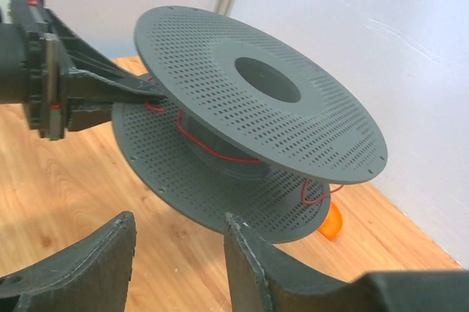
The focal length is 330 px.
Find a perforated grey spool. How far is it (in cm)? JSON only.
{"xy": [299, 123], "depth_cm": 20.2}
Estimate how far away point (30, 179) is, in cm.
44.1
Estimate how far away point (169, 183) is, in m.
0.21
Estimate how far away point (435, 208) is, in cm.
58.7
